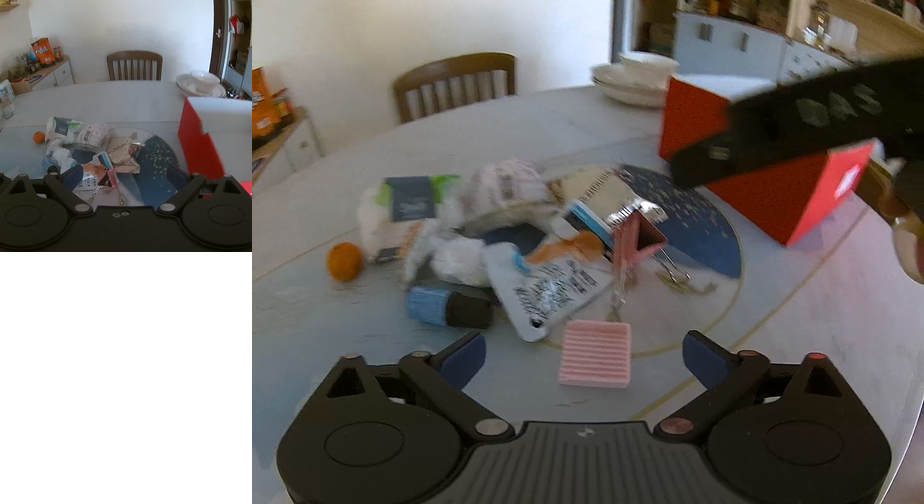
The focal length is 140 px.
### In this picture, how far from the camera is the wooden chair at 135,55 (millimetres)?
1061

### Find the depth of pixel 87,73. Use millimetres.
1230

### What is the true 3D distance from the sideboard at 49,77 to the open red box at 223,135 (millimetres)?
1019

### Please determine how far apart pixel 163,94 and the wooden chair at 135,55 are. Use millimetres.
710

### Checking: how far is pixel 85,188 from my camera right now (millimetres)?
249

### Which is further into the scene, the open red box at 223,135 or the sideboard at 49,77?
sideboard

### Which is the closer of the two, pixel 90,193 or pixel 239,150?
pixel 90,193

